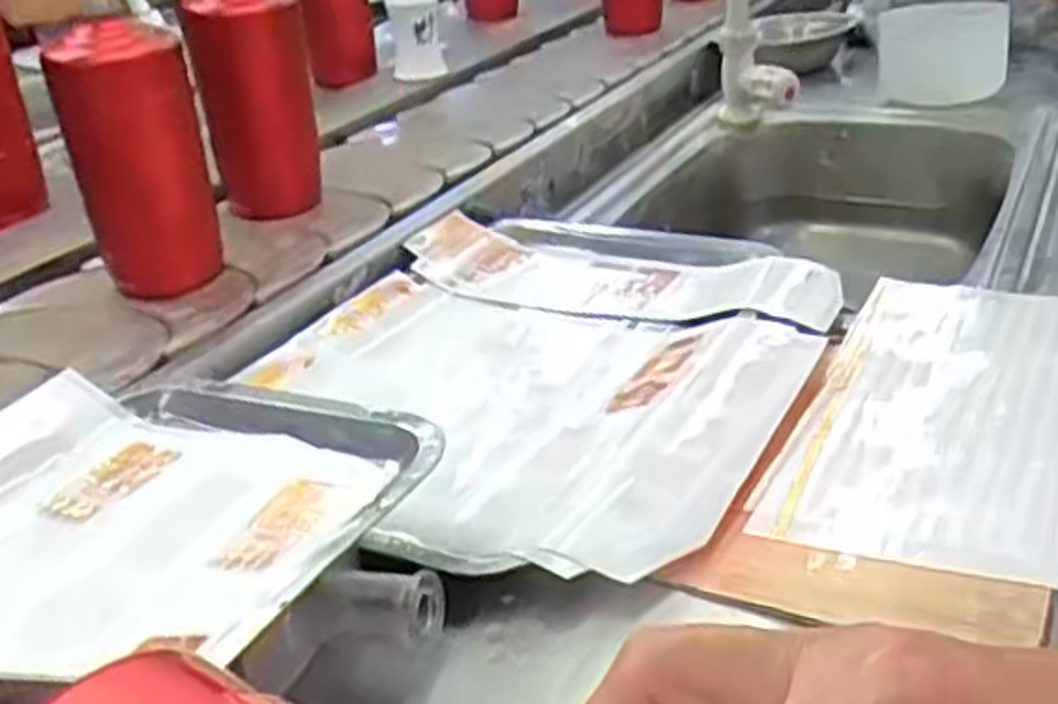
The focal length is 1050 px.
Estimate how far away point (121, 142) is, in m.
0.672
